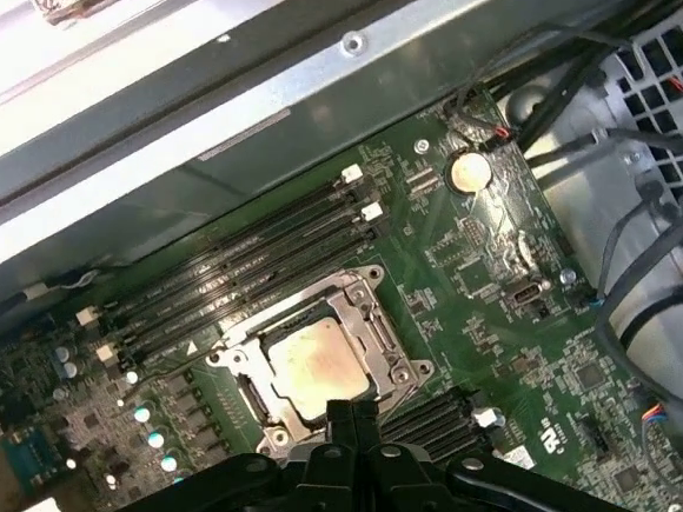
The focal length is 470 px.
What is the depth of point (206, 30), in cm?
26.7
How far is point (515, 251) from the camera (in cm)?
24.0
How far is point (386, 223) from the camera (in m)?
0.237
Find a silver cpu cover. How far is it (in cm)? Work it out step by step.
Pixel: (323, 345)
Edges: (246, 400), (391, 326)
Apparent size = sqrt((391 - 246)**2 + (400 - 326)**2) = 163 px
Real size ~ 8.3 cm
Distance = focal length * real size / apparent size = 470 * 8.3 / 163 = 23.9 cm
